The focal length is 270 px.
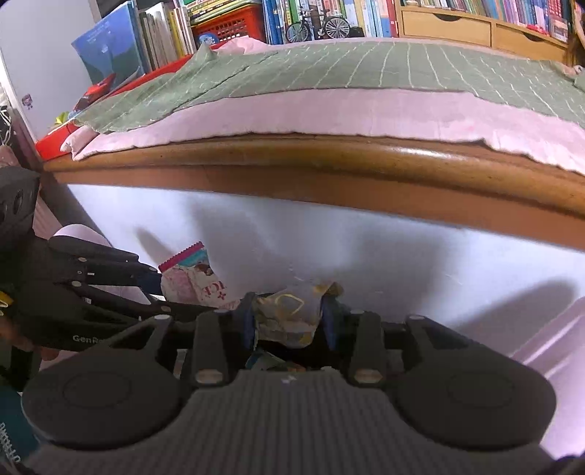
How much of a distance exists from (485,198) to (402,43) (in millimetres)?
423

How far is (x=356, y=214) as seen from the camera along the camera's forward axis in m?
0.23

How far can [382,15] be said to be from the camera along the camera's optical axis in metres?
0.50

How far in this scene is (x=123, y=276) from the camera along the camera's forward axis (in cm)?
18.3

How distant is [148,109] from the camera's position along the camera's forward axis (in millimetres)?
318

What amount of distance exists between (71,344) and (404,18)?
0.79 m

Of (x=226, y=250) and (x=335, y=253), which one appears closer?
(x=335, y=253)

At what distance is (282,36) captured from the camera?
0.60 m

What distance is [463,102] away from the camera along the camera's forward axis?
0.16 metres

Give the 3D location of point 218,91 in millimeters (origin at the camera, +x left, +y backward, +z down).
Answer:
(87, -288, -171)

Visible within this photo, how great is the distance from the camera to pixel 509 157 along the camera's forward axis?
117 mm

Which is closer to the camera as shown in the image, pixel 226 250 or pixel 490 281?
pixel 490 281

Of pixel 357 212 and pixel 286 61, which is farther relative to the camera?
pixel 286 61

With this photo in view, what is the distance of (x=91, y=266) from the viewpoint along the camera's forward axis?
165 millimetres

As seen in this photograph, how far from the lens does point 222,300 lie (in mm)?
211

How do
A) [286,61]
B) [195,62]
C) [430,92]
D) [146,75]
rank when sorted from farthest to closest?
[195,62] > [146,75] > [286,61] > [430,92]

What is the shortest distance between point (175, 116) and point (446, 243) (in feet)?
0.98

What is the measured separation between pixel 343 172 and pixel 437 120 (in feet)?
0.24

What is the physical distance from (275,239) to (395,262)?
5.32 inches

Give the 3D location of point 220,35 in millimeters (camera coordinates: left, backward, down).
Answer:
(204, -619, -575)

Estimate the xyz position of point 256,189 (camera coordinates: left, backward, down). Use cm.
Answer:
(2.9, -23.4, -3.9)

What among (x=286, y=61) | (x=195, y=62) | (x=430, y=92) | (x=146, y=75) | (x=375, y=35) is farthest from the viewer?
(x=375, y=35)

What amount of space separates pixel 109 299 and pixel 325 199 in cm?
17.1
